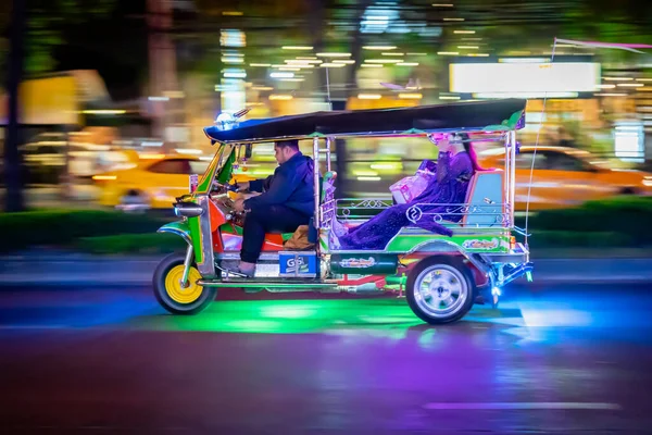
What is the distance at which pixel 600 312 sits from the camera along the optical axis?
9914 mm

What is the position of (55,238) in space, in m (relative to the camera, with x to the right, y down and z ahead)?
(-4.26, 0.33, 14.57)

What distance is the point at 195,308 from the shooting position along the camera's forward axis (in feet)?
32.5

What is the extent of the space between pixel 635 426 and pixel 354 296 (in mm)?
5753

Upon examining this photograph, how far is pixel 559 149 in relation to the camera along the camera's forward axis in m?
19.4

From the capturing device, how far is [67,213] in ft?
49.0

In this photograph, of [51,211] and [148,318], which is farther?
[51,211]

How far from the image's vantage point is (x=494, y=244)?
914cm

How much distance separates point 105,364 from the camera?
7715mm

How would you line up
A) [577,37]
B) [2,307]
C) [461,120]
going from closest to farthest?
1. [461,120]
2. [2,307]
3. [577,37]

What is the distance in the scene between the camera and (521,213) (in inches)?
579

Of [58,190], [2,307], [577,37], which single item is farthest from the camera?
[58,190]

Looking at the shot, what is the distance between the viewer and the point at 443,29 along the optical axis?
1502cm

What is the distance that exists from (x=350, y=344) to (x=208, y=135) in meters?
2.78

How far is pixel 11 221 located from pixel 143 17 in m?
4.12

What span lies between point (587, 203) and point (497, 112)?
6743mm

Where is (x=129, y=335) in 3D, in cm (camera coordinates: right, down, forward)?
(-189, 114, 892)

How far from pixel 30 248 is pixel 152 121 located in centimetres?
555

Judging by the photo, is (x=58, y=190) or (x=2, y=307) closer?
(x=2, y=307)

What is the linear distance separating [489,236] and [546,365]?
1.97 metres

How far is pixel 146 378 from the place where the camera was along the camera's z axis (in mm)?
7215

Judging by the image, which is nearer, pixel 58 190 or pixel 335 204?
pixel 335 204

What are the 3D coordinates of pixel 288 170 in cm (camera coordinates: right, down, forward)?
(-39, -49, 961)
